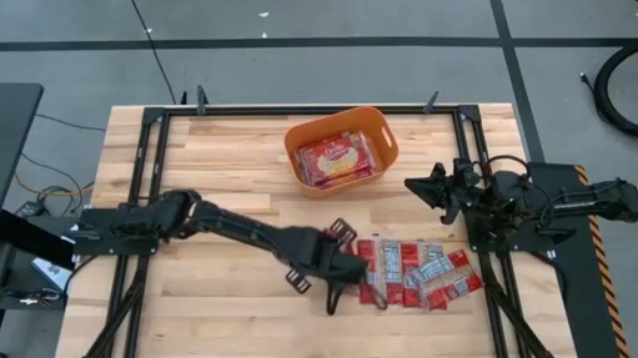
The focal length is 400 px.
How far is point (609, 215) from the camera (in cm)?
87.2
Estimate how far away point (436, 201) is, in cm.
83.6
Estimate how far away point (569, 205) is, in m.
0.839
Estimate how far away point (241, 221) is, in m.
0.683
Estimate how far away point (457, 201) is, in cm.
77.7
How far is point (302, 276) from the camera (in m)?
0.854
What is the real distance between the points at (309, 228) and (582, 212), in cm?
63.2
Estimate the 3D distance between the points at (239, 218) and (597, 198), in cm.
73.4
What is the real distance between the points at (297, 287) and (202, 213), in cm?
30.0
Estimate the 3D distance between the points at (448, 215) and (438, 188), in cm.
6.8
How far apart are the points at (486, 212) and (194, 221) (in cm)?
60.4
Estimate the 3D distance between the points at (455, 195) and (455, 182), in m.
0.064
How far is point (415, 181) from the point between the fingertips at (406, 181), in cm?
2.1
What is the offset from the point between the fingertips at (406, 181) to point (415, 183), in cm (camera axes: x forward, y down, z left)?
-1.5, 0.5, -1.5
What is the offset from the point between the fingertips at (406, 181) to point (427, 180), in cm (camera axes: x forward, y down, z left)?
0.4, -0.3, -4.8
